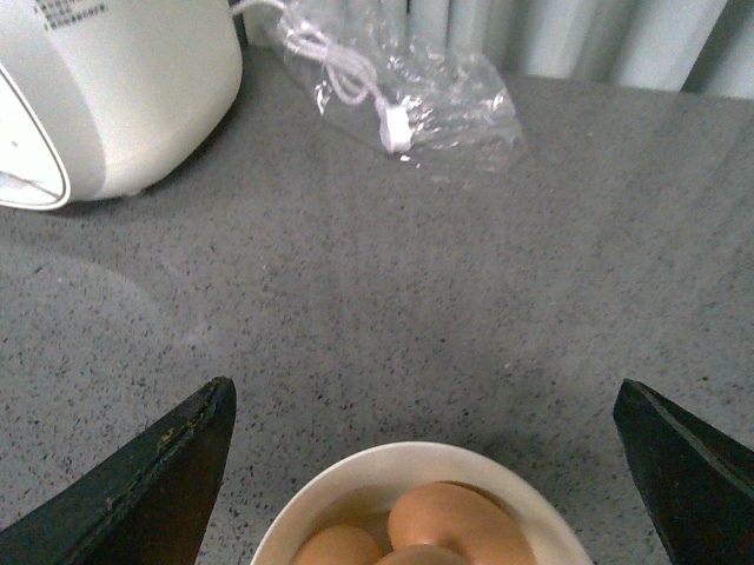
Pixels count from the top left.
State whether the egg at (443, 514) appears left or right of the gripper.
right
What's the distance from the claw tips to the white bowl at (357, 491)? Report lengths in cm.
approx 9.2 cm
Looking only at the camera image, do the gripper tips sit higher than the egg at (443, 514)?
Yes.
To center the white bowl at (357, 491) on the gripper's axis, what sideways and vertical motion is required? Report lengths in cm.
It's 1.6 cm left and 8.3 cm down.
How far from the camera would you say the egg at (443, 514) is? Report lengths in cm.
About 16.3 cm from the camera.
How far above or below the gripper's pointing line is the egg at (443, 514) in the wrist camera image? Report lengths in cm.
Jog 8.1 cm down.
